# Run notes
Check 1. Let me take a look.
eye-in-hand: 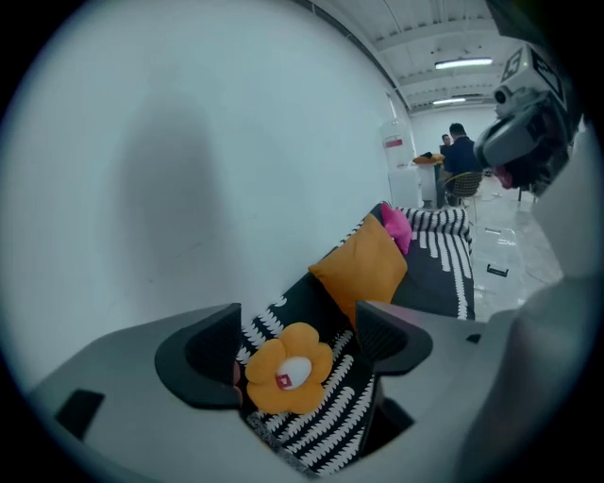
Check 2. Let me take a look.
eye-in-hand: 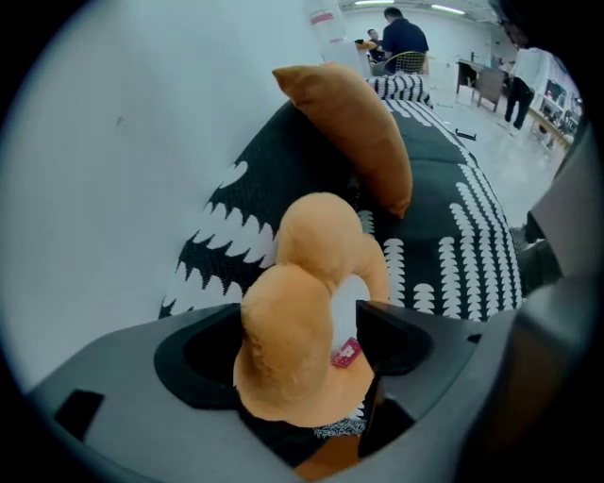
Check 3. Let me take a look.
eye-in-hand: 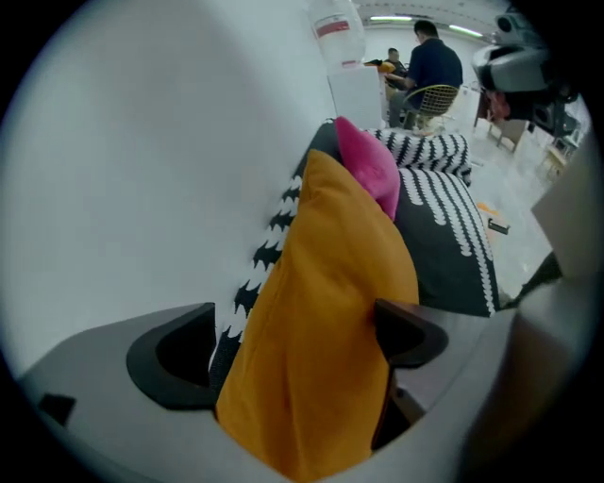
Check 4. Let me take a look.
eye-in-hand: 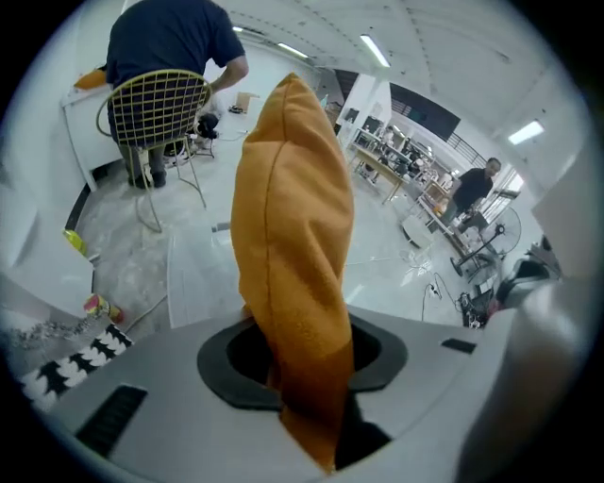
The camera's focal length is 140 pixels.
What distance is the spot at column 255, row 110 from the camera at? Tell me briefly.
About 279.5 centimetres from the camera.
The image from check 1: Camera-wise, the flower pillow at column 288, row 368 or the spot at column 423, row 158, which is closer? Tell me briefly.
The flower pillow at column 288, row 368 is nearer the lens.
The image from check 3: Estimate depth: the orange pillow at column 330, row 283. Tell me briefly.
The depth is 10.6 centimetres.
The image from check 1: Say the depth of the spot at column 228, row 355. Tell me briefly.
Somewhere near 8.4 centimetres.
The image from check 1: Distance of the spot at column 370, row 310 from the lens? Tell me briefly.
About 9.0 centimetres from the camera.
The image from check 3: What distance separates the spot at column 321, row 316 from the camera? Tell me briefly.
It's 9.3 centimetres away.
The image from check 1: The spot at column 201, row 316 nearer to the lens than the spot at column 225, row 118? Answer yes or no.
yes
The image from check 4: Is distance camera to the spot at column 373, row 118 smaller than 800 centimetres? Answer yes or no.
yes
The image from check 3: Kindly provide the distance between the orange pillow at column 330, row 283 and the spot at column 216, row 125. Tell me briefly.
Approximately 20.8 centimetres.
